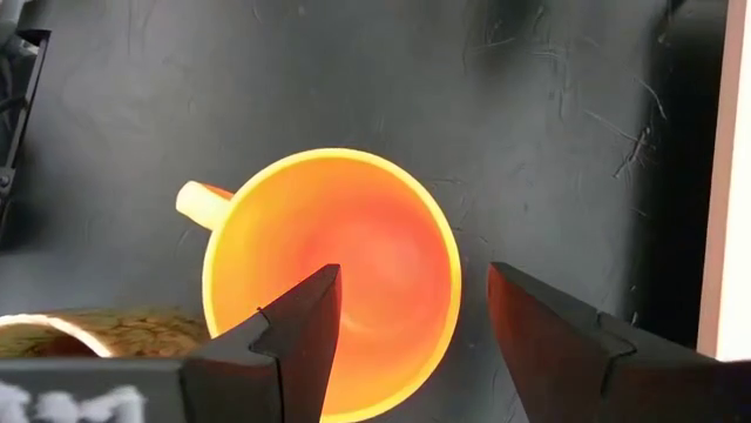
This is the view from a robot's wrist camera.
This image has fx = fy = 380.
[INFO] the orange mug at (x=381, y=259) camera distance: 198 millimetres
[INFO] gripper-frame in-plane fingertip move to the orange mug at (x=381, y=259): 8 millimetres to the left; 36 millimetres down
